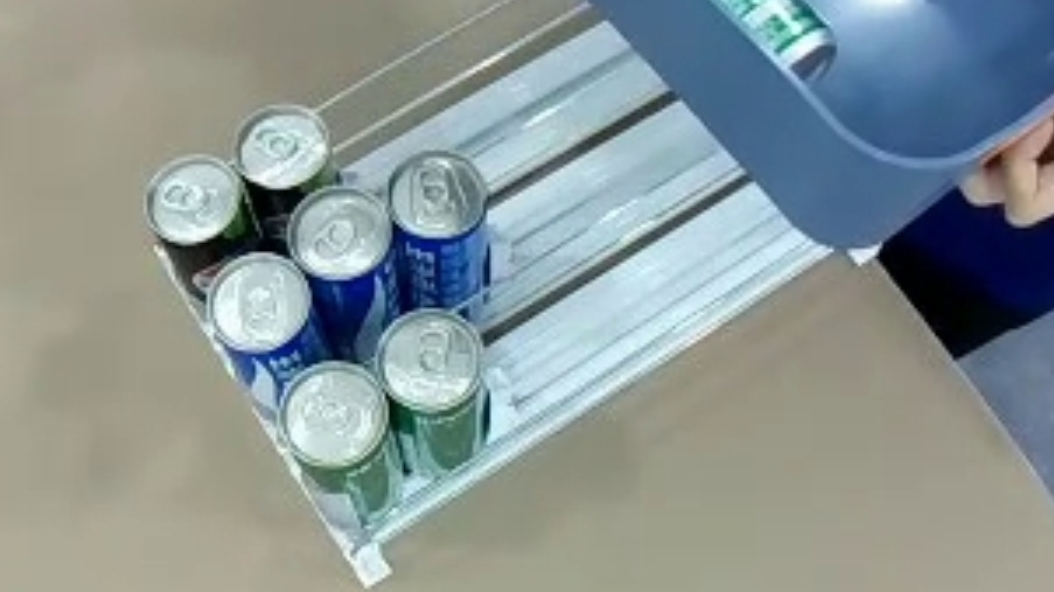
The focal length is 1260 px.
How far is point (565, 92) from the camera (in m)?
0.804
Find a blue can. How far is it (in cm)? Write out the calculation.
Position in the image: (442, 197)
Edges: (397, 234), (488, 234)
Span in the image = 488 - 397 = 91 px
Actual span ~ 4.6 cm
Distance = focal length * actual span / span in the image = 1260 * 4.6 / 91 = 63.7 cm
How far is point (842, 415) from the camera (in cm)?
73.0
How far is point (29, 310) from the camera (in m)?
0.765
